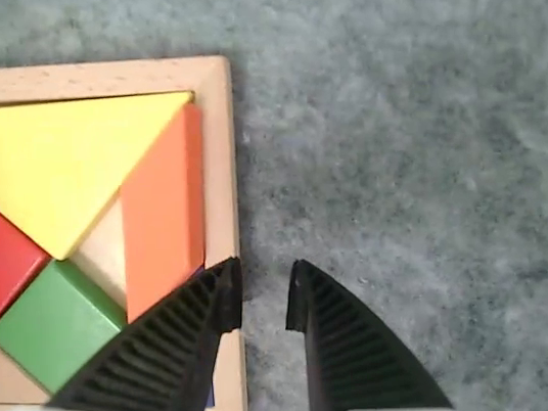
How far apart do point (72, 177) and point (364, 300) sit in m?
0.10

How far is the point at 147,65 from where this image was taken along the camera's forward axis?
140mm

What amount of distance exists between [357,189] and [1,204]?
0.12 metres

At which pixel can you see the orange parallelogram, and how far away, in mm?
(162, 213), 142 mm

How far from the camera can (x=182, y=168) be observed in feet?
0.46

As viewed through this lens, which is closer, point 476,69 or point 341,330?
point 341,330

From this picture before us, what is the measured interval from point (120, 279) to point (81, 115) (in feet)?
0.19

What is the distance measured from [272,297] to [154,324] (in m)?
0.06

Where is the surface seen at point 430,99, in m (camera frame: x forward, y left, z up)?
(0.145, -0.049, 0.033)

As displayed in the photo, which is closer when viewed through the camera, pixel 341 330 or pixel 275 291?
pixel 341 330

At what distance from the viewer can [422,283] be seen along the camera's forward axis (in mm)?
155

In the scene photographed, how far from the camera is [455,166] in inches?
5.84

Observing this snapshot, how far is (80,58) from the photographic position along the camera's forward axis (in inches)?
5.92

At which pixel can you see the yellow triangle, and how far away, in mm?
(55, 155), 146 mm

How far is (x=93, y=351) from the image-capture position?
0.504ft

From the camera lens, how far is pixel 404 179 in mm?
150

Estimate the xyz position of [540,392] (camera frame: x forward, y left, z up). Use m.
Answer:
(0.157, -0.088, -0.062)

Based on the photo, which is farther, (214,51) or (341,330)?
(214,51)

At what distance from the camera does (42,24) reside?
15.0cm
